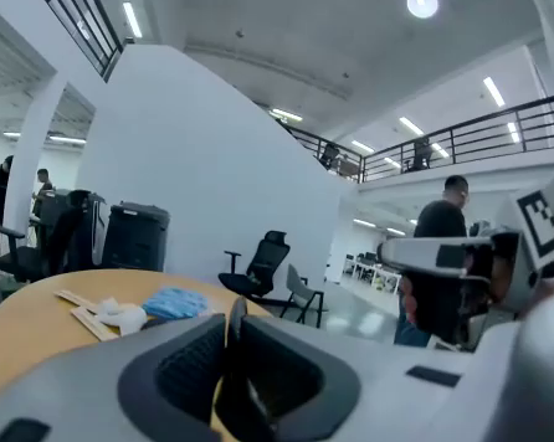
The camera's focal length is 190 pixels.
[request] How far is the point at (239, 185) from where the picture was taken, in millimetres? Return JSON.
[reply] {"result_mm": 2343}
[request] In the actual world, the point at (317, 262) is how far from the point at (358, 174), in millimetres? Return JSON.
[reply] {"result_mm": 3229}
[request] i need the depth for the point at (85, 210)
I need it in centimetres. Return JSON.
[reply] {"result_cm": 95.7}
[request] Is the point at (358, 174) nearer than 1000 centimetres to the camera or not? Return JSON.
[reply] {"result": true}
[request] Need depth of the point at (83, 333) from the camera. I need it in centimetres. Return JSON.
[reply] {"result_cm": 26.8}
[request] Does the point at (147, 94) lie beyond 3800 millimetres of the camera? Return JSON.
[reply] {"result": false}
